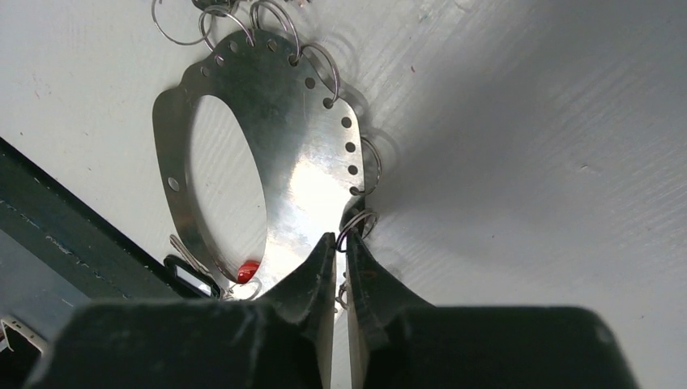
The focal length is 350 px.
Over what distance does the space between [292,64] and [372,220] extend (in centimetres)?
7.5

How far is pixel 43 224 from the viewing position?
0.999ft

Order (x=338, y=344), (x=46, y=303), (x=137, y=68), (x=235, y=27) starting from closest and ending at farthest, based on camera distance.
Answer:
1. (x=235, y=27)
2. (x=137, y=68)
3. (x=338, y=344)
4. (x=46, y=303)

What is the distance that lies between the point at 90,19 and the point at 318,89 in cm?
11.9

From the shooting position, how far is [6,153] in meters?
0.26

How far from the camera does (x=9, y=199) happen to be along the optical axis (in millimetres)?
301

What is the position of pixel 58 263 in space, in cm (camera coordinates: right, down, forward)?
(-27.7, 6.4, 33.6)

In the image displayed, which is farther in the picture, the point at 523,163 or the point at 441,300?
the point at 441,300

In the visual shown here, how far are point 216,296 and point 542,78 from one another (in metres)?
0.23

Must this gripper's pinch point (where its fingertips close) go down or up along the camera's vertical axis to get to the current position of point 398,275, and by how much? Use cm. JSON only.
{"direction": "down", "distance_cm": 2.1}

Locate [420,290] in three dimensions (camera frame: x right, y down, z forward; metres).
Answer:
(0.039, 0.046, 0.175)

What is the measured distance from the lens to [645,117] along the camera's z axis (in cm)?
10.3

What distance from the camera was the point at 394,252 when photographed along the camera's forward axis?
0.551 ft

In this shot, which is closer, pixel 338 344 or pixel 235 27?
pixel 235 27

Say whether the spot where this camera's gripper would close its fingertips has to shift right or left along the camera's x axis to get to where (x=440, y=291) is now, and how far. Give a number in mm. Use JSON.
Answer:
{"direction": "right", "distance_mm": 48}

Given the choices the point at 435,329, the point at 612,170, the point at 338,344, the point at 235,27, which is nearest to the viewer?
the point at 435,329

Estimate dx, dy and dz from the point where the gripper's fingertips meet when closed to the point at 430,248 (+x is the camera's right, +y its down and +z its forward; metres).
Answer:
(0.041, 0.005, 0.009)

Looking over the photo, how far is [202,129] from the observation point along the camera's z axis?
0.17 meters

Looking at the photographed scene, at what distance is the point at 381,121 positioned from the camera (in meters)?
0.14

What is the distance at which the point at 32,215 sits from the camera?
303 mm

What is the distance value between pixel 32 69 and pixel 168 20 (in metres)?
0.11

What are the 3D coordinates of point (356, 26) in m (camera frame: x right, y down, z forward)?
(0.005, -0.059, 0.119)

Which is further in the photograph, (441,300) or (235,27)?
(441,300)

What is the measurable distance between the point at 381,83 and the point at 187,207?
0.14m

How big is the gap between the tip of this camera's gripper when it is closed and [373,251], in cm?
2.9

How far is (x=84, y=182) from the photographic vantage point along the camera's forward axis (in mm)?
238

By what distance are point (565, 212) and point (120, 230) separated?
0.28m
